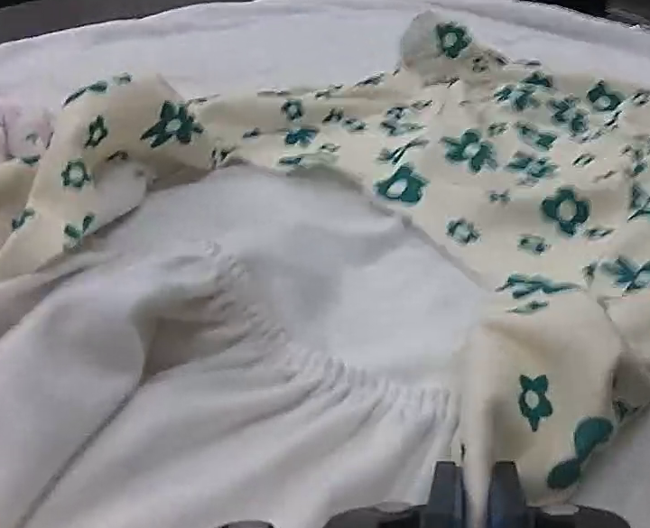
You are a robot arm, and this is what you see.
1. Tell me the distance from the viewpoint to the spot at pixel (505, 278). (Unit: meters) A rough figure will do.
~0.25 m.
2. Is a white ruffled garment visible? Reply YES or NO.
YES.
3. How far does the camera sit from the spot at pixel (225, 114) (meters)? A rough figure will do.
~0.37 m.
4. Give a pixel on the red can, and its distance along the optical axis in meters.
Can't see any red can.
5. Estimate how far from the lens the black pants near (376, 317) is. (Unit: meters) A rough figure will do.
Black pants not found.
